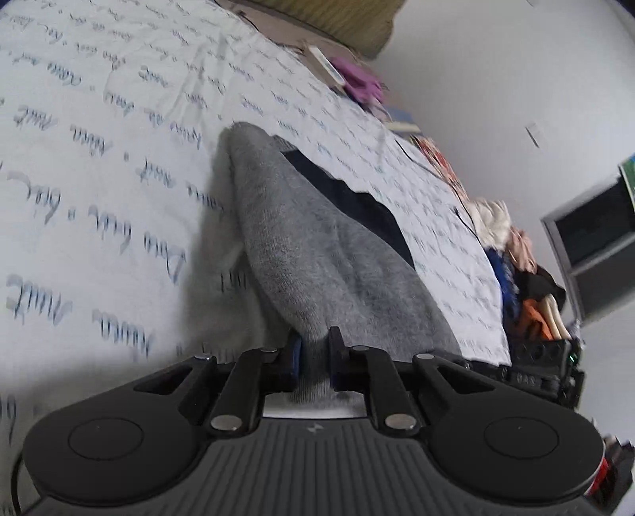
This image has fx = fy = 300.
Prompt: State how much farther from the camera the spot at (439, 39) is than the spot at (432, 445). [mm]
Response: 1403 millimetres

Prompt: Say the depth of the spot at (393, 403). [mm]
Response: 66 millimetres

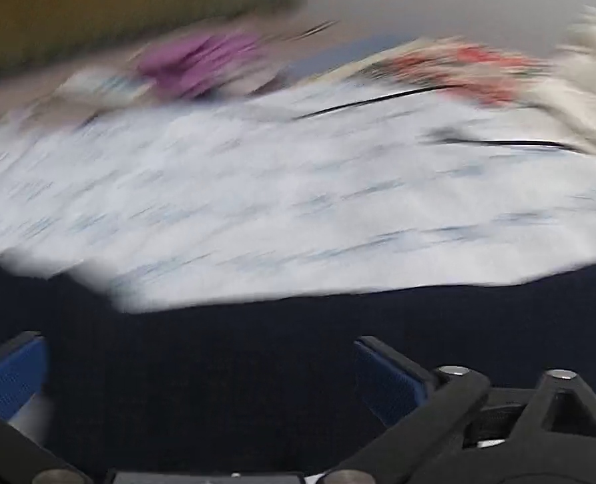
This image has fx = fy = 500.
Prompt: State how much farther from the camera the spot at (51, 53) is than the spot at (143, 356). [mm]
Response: 790 millimetres

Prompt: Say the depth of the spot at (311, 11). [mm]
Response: 1802 millimetres

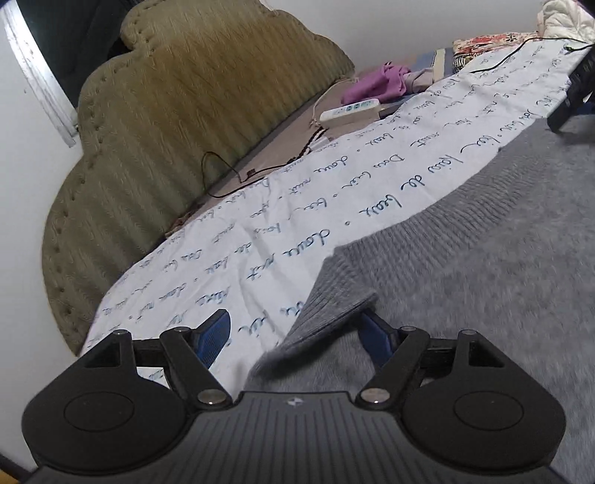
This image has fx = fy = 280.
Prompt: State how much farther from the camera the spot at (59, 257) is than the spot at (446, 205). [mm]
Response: 301 millimetres

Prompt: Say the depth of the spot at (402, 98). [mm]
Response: 611 millimetres

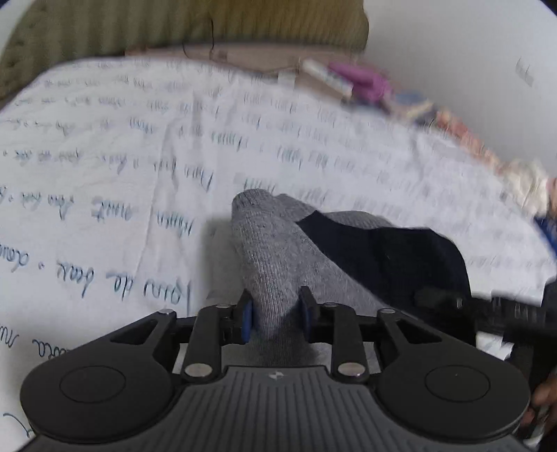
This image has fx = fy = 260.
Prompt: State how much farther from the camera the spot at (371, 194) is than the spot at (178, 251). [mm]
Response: 120 millimetres

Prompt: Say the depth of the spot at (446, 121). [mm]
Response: 900 millimetres

